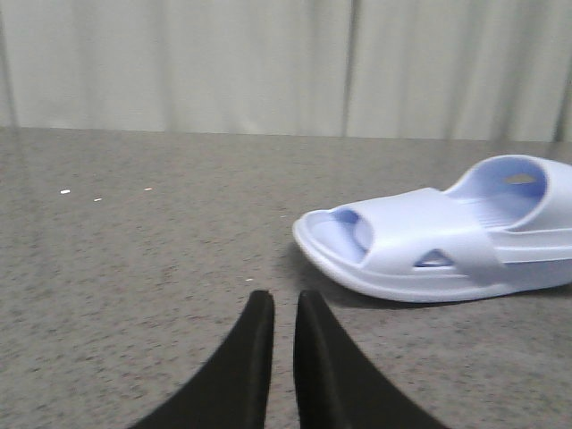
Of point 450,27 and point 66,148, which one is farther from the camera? Point 450,27.
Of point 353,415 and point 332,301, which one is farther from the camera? Point 332,301.
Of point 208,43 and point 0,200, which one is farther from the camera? Point 208,43.
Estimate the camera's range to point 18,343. 0.24 meters.
